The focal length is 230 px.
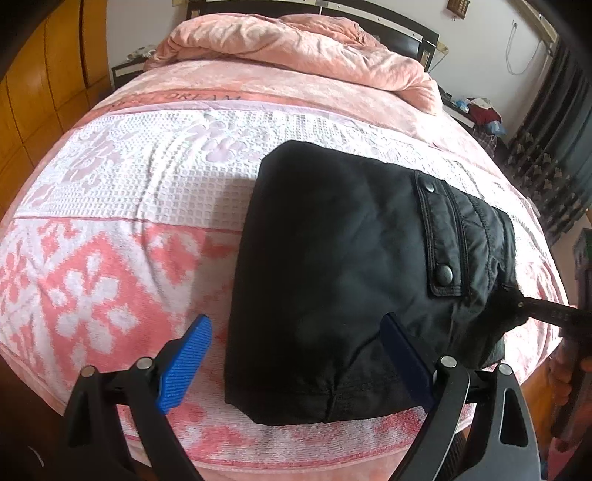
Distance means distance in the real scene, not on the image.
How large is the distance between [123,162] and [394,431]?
508 mm

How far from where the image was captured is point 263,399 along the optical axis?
0.106 meters

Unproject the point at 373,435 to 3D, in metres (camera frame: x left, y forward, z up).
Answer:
(-0.065, 0.137, -0.156)

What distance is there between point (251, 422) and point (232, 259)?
163mm

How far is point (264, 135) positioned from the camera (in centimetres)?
36.8

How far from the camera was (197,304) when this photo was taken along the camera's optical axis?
20.2cm

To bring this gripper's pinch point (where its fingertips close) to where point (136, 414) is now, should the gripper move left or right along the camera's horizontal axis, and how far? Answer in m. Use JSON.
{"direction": "left", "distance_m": 0.046}

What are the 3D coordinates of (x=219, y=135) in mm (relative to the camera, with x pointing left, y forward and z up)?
(136, 354, 208)

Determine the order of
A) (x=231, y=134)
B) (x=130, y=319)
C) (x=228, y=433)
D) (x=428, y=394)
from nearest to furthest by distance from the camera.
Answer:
(x=428, y=394) < (x=228, y=433) < (x=130, y=319) < (x=231, y=134)

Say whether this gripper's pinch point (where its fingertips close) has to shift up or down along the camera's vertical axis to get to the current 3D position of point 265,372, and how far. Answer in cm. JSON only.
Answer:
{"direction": "down", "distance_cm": 3.1}

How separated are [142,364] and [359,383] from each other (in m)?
0.107

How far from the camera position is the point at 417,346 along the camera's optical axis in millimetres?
71

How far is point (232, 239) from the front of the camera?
0.248 m

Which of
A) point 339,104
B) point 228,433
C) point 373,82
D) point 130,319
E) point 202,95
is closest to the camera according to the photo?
point 228,433

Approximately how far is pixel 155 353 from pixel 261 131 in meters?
0.385

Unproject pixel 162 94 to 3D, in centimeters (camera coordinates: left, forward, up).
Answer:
(37.9, 44.6, 44.6)

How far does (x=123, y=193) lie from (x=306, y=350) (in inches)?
12.64

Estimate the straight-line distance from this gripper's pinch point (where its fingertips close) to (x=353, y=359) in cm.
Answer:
4.4

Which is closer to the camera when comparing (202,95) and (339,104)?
(202,95)

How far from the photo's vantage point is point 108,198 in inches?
9.45

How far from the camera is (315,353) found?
11.2 cm

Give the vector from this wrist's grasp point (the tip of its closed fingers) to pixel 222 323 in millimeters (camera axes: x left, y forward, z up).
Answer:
(69, 66, -32)

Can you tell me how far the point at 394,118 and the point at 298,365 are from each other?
75.1 centimetres

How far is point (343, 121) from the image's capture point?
0.453m

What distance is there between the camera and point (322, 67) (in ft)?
2.194

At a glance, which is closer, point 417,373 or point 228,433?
point 417,373

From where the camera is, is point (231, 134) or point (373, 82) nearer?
point (231, 134)
